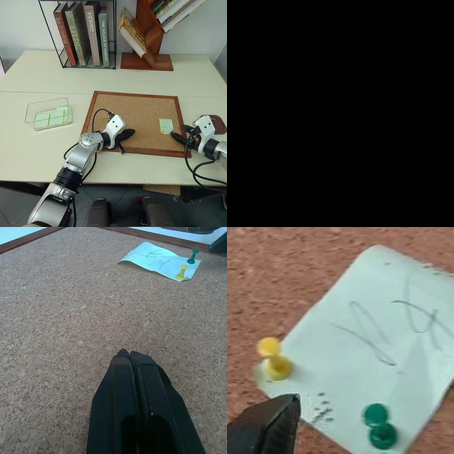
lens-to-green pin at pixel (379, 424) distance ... 0.120 metres
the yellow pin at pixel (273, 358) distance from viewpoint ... 0.131 metres
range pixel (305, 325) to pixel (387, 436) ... 0.047 metres
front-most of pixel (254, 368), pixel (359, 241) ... pixel (254, 368)
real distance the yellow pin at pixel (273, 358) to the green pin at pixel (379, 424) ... 0.036 metres
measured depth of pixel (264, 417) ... 0.091 metres
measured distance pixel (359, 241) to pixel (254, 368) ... 0.066 metres
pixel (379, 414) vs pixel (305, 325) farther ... pixel (305, 325)
